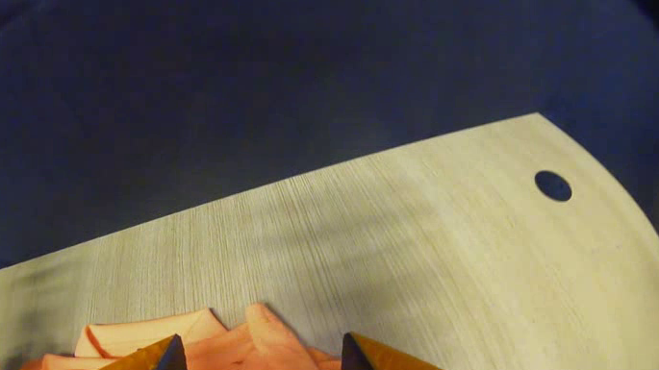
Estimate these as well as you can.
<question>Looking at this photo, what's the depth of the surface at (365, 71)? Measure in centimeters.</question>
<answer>26 cm</answer>
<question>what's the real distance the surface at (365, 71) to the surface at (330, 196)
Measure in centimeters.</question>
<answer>15 cm</answer>
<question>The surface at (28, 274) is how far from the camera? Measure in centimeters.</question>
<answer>27 cm</answer>
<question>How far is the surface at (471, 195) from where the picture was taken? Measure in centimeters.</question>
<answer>30 cm</answer>
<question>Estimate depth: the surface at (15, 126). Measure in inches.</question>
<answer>6 in</answer>
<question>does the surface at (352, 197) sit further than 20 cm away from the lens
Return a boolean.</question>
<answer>true</answer>
